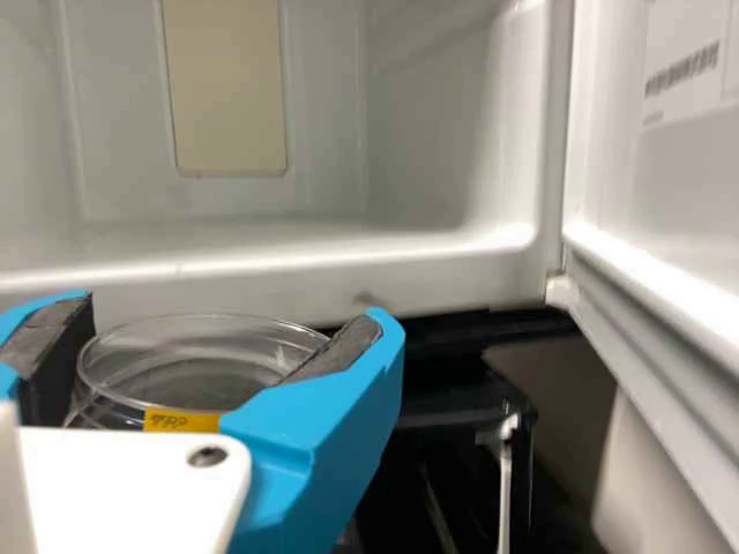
What's the depth of the spot at [61, 167] in this frame, in cm? Number only. 41.7
Relative to the camera, is the spot at [323, 103] farther off than the spot at [7, 35]? Yes or no? Yes
Find the depth of the spot at [485, 204]. [cm] Number only. 32.9
Tell me the distance from the camera to the spot at [644, 523]. [cm] Number only. 29.3
The spot at [609, 313] and the spot at [728, 416]: which one is nearer to the camera? spot at [728, 416]
